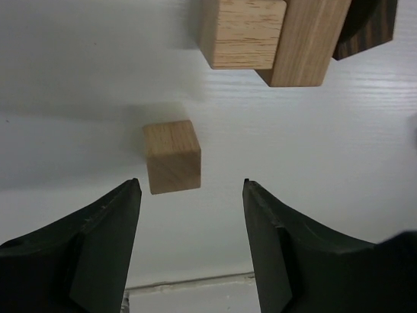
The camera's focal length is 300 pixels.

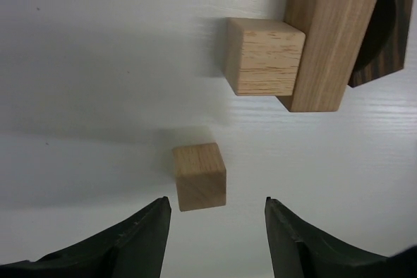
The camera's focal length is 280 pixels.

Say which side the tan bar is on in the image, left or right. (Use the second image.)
right
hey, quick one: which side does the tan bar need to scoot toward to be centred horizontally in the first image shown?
left
